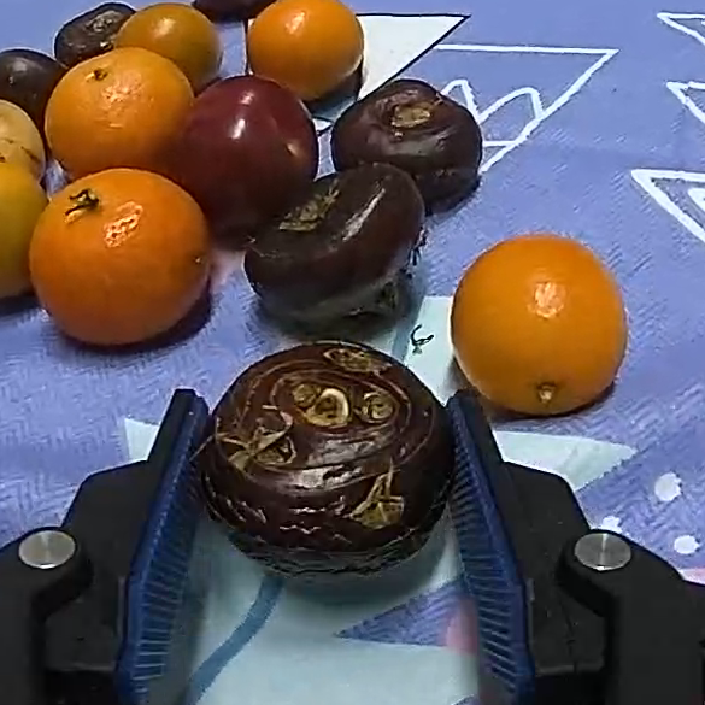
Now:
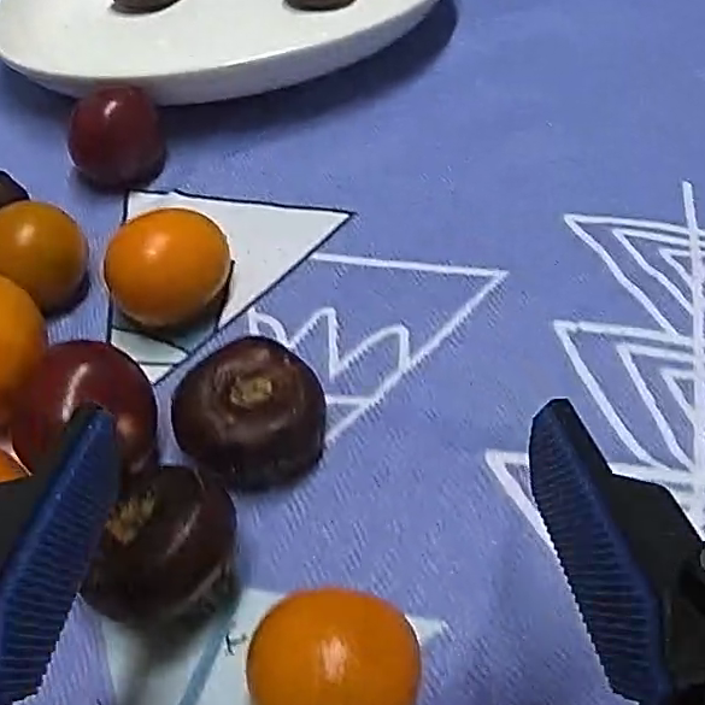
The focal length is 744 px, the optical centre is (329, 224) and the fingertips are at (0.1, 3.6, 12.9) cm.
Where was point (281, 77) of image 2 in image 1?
out of view
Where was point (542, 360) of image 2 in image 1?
[664, 109]
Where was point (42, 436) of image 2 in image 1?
[211, 162]
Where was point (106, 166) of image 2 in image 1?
out of view
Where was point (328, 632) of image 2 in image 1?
[537, 271]
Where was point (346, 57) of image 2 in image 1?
out of view
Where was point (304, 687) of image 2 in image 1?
[522, 314]
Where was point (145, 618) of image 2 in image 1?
[330, 312]
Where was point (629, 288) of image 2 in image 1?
out of view
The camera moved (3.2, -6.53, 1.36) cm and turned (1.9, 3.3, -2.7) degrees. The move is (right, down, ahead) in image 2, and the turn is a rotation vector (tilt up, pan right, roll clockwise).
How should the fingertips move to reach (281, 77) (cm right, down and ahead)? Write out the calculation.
In image 1: out of view, so can't triangulate
Depth by eye ≈ 30.1 cm
Right of the camera = (x - centre x) × depth / focal length = (281 - 329) × 30.1 / 744 = -1.9 cm
Down from the camera = (y - centre y) × depth / focal length = (77 - 224) × 30.1 / 744 = -5.9 cm
Offset = (right, down, depth) - fingertips = (-1.9, -5.9, 30.1) - (0.1, 3.6, 12.9) = (-2.0, -9.5, 17.2) cm
Between the fingers? no
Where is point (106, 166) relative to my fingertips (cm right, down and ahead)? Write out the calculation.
In image 1: out of view, so can't triangulate
Depth by eye ≈ 27.8 cm
Right of the camera ≈ -8.6 cm
Down from the camera ≈ -2.2 cm
Offset = (right, down, depth) - fingertips = (-8.6, -2.2, 27.8) - (0.1, 3.6, 12.9) = (-8.7, -5.8, 14.9) cm
Between the fingers? no
